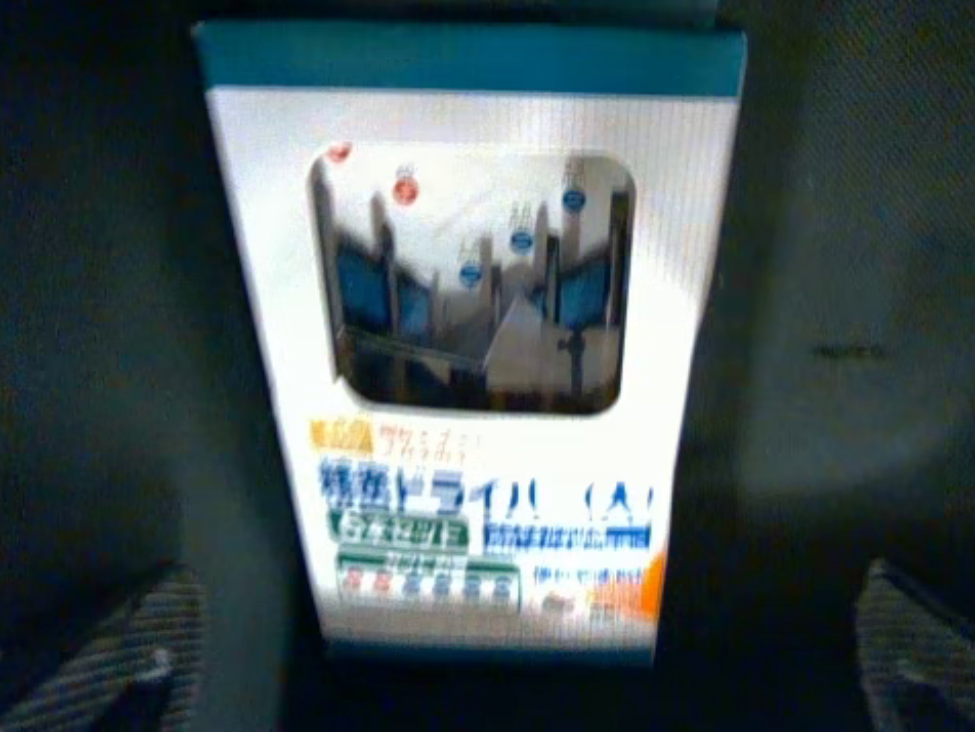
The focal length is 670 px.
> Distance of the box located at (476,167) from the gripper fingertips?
2.5 in
